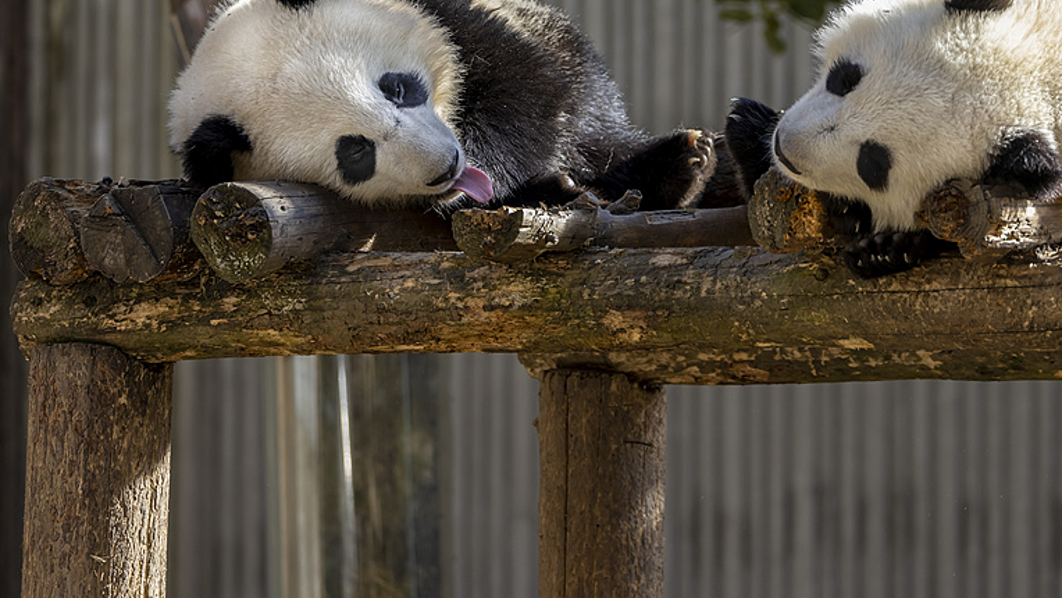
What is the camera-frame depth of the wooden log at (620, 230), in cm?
728.7
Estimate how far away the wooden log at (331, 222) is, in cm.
726.6
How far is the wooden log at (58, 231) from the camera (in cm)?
732.3
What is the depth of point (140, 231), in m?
7.289
